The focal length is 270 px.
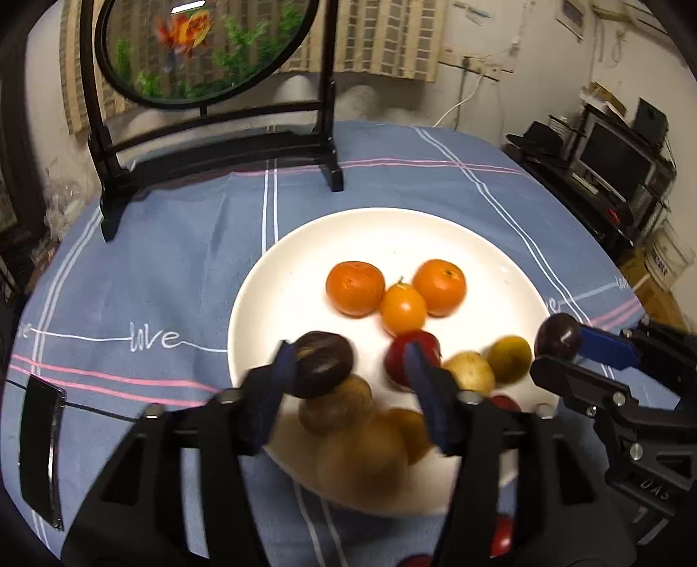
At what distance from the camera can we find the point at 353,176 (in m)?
0.361

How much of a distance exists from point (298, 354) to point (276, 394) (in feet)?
0.151

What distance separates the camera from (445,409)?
0.075 m

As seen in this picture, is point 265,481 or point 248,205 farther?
point 248,205

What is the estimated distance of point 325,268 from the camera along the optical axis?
22.9 centimetres

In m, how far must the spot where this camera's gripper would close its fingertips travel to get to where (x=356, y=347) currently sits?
0.063

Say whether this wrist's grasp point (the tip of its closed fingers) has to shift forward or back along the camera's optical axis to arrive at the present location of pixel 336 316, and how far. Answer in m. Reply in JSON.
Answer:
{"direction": "forward", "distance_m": 0.076}

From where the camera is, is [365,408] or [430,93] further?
[430,93]

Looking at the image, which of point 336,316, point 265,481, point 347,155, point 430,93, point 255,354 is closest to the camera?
point 265,481

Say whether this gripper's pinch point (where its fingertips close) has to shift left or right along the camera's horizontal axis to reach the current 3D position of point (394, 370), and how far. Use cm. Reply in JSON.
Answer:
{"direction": "right", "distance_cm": 2.8}

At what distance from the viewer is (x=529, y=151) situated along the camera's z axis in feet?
2.850

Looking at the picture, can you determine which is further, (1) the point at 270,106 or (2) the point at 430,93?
(2) the point at 430,93

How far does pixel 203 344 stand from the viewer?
184 mm

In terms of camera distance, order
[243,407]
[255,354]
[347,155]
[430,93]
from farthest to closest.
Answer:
[430,93] → [347,155] → [255,354] → [243,407]

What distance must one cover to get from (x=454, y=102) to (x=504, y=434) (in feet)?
3.977

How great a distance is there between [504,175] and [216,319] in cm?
49.3

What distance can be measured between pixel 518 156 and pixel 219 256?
4.369 feet

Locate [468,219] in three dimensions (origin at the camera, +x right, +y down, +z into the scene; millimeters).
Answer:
(150, -71, 307)

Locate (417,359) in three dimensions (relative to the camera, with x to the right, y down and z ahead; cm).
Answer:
(2.9, 3.5, 10.6)

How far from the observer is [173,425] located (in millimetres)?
63

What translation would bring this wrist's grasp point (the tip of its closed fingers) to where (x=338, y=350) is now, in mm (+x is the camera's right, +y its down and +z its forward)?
(-5, 4, 8)

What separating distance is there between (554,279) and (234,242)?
367 millimetres

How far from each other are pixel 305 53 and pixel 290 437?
0.983m

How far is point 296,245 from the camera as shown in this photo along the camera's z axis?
22.1cm

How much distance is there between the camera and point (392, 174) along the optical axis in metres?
0.366

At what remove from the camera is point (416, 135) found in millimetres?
474

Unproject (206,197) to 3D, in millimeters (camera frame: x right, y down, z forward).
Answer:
(-188, -105, 309)
